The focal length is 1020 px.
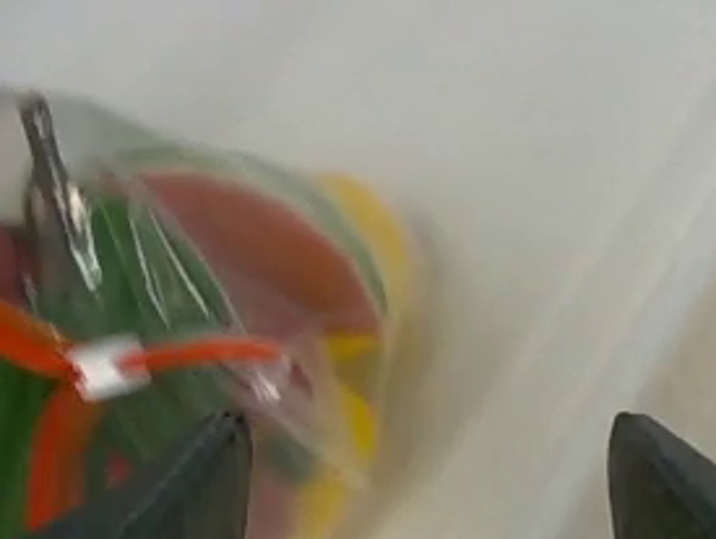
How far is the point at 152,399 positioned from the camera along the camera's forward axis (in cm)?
24.3

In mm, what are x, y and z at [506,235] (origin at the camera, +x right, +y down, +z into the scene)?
(65, -15, 441)

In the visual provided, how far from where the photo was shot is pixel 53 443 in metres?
0.237

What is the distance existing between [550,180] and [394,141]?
0.080 meters

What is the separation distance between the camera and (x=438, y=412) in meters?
0.410

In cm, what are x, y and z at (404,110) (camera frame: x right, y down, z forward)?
(2.3, -7.6, 49.2)

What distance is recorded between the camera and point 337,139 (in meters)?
0.497

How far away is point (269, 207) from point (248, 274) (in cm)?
2.5

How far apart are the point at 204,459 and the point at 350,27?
43.4 cm

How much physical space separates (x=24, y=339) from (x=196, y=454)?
0.118m

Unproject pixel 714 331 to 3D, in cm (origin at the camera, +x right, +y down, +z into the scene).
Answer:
(10.8, 1.9, 30.0)

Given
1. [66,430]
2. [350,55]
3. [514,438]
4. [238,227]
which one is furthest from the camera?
[350,55]

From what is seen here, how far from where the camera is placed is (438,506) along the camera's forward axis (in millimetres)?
391

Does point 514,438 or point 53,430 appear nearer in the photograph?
point 53,430

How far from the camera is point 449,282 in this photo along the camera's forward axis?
43.9cm

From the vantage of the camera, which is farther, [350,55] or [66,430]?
[350,55]

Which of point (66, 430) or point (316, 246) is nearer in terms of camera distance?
point (66, 430)

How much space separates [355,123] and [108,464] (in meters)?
0.287

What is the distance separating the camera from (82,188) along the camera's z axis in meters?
0.255

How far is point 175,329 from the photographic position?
0.816 feet

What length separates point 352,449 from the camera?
336 mm

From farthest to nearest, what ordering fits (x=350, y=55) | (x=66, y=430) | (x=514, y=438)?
1. (x=350, y=55)
2. (x=514, y=438)
3. (x=66, y=430)

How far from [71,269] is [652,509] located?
0.171 m
